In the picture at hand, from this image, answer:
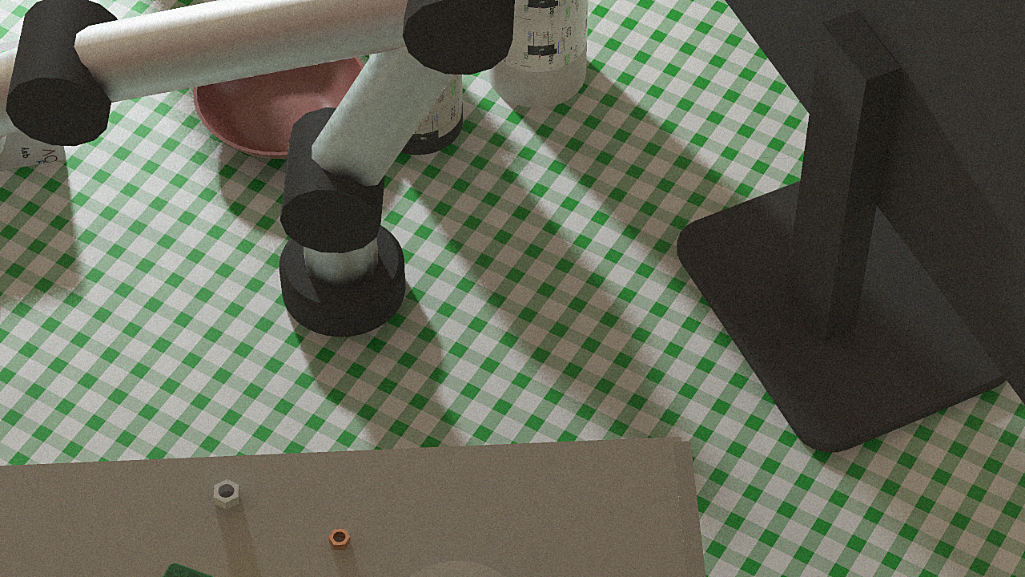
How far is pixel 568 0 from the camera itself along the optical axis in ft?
6.159

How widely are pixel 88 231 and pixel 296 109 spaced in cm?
18.7

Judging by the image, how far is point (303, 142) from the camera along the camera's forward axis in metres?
1.740

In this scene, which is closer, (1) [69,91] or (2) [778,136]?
(1) [69,91]

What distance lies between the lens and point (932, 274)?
167.2cm

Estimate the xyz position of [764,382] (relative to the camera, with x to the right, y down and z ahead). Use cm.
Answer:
(17.5, 6.6, 179.3)

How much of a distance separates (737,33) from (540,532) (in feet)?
2.508

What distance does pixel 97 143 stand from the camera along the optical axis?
193.8 cm

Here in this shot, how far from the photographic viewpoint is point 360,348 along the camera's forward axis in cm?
182.0

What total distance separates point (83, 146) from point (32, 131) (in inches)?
9.29

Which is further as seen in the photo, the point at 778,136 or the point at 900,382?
the point at 778,136

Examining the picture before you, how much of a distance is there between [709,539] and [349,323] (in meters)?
0.298

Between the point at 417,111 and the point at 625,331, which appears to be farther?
the point at 625,331

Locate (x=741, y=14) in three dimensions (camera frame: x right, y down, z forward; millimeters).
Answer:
(161, -192, 1813)

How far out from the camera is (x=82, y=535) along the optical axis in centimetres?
133.4

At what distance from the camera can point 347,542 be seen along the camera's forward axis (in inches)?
52.28

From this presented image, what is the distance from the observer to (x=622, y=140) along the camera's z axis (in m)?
1.939

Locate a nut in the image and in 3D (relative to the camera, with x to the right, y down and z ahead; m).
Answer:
[224, 488], at (-0.151, 0.105, 1.348)
